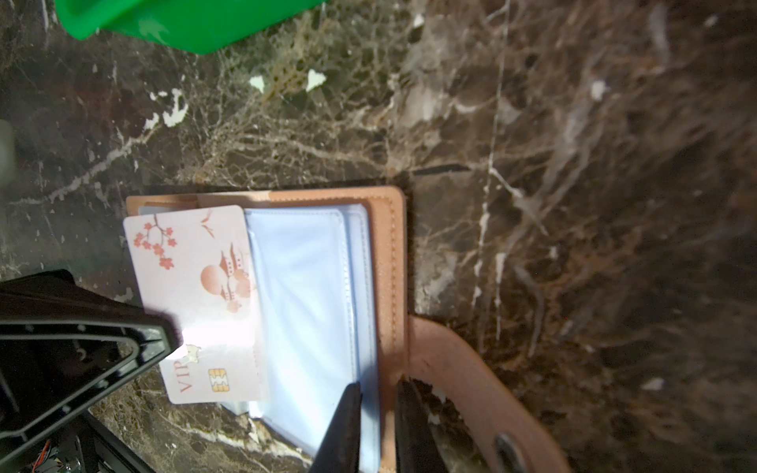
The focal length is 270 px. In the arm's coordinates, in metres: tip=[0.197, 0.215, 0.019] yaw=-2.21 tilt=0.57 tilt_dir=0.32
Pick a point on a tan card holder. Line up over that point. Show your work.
Tan card holder: at (424, 352)
Spot straight below the gripper: (373, 397)
Error right in the image: about 0.017 m
Error up in the image: about 0.018 m
Image right, in the arm's axes = (cos(yaw), sin(yaw)) = (cos(-2.21), sin(-2.21)) = (-0.597, -0.803)
Image up, in the arm's axes = (-sin(yaw), cos(yaw)) = (0.803, -0.597)
Move = error right * image right + error up * image up = 0.017 * (-0.597, -0.803) + 0.018 * (0.803, -0.597) = (0.004, -0.024) m
Goal = tip + move = (0.197, 0.215) + (0.004, -0.024) = (0.201, 0.191) m
Length of the move = sqrt(0.004^2 + (-0.024)^2) = 0.024 m
Lined up already (within 0.02 m)? 0.024 >= 0.02, so no
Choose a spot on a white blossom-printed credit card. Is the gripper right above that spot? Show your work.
White blossom-printed credit card: at (187, 247)
Spot straight below the gripper: (373, 397)
Error right in the image: about -0.082 m
Error up in the image: about 0.046 m
Image right, in the arm's axes = (cos(yaw), sin(yaw)) = (cos(-2.21), sin(-2.21)) = (-0.597, -0.803)
Image up, in the arm's axes = (-sin(yaw), cos(yaw)) = (0.803, -0.597)
Move = error right * image right + error up * image up = -0.082 * (-0.597, -0.803) + 0.046 * (0.803, -0.597) = (0.086, 0.038) m
Goal = tip + move = (0.197, 0.215) + (0.086, 0.038) = (0.283, 0.253) m
Length of the move = sqrt(0.086^2 + 0.038^2) = 0.094 m
Lined up (within 0.02 m)? 0.094 >= 0.02, so no
